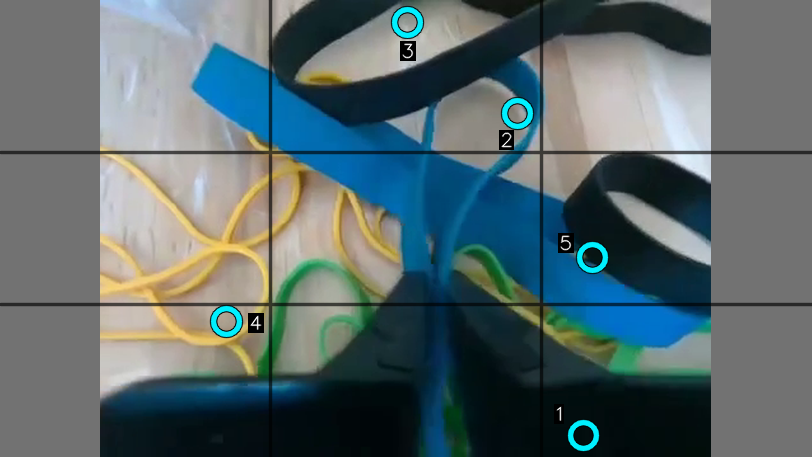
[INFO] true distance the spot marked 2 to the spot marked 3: 5.4 centimetres
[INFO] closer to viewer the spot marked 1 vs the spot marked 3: the spot marked 1
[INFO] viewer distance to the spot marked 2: 14.6 centimetres
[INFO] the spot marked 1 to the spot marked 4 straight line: 10.2 centimetres
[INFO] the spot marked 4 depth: 11.8 centimetres
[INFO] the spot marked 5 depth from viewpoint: 11.2 centimetres
